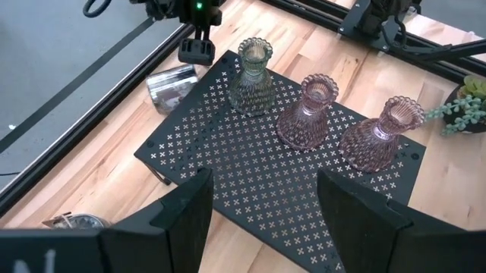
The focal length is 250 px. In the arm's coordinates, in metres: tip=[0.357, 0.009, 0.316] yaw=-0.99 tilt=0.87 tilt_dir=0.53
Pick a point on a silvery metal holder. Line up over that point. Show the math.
Silvery metal holder: at (66, 221)
Spot straight below the gripper: (241, 252)
Gap right in the image ≈ -0.233 m
Gap up in the image ≈ 0.028 m
Image right, in the arm's axes = (cos(yaw), sin(yaw)) = (cos(-0.99), sin(-0.99)) = (0.549, -0.836)
Image up, in the arm's axes = (-sin(yaw), cos(yaw)) = (0.836, 0.549)
Move = gap right × image right + gap up × image up = -0.233 × (0.549, -0.836) + 0.028 × (0.836, 0.549) = (-0.105, 0.210) m
New position = tip + move = (0.357, 0.009) + (-0.105, 0.210) = (0.252, 0.219) m
Distance to move = √((-0.105)² + 0.210²) = 0.235 m
Lined up already (within 0.02 m)? 0.235 ≥ 0.02, so no
